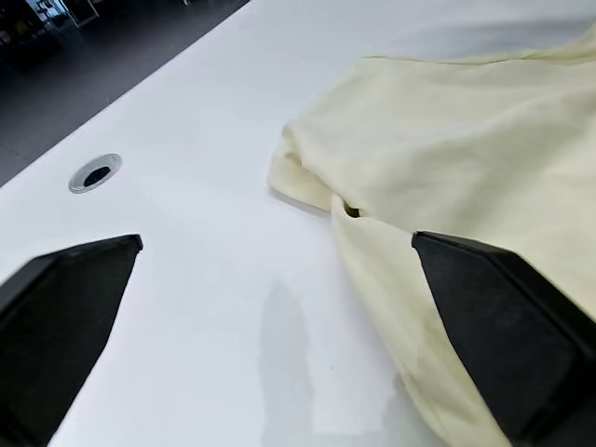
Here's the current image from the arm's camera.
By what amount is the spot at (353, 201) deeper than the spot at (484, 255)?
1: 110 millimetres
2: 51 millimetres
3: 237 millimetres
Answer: 1
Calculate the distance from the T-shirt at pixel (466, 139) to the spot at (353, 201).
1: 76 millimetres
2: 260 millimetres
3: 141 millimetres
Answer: 1
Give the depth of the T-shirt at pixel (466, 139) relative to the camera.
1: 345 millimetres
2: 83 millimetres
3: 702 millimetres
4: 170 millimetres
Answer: 4
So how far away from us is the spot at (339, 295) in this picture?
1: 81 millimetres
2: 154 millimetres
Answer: 2
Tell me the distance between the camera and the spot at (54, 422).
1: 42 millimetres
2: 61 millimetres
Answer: 2
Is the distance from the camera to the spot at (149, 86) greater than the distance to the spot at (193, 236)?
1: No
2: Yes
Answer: 2
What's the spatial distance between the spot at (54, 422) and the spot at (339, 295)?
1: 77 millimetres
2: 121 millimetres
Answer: 2
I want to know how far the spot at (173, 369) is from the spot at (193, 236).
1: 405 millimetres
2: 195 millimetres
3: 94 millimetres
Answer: 3
